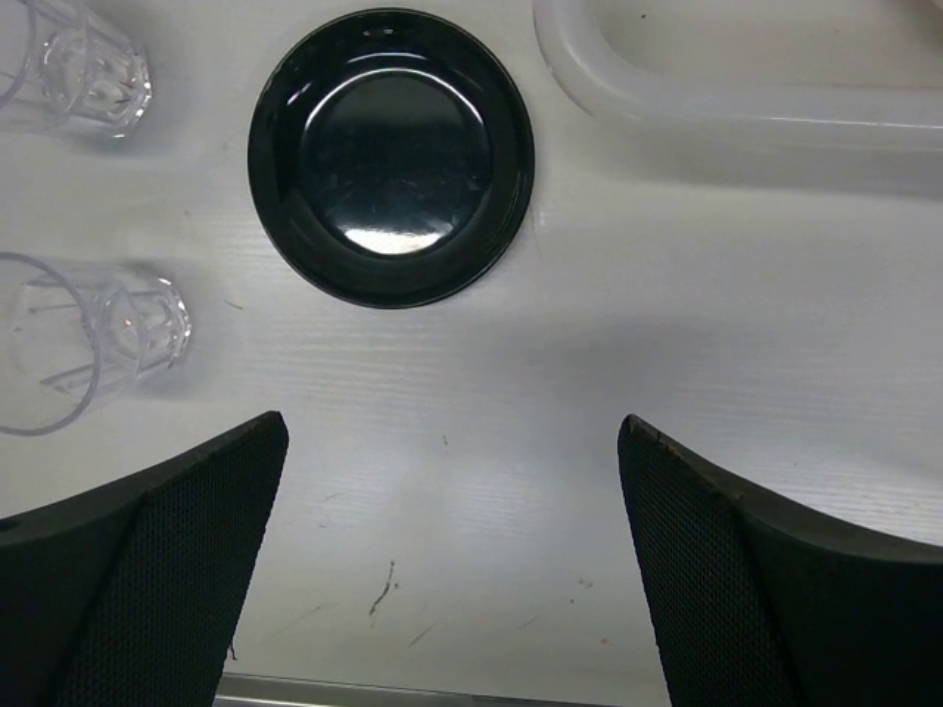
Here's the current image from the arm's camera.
Q1. To get rid of the cup with a single half-width crop, which side should I cut away, left or right?
A1. left

Q2. If you stood behind the camera looking the way it points, which hand would be on the side of the cup: right or left?
A2. left

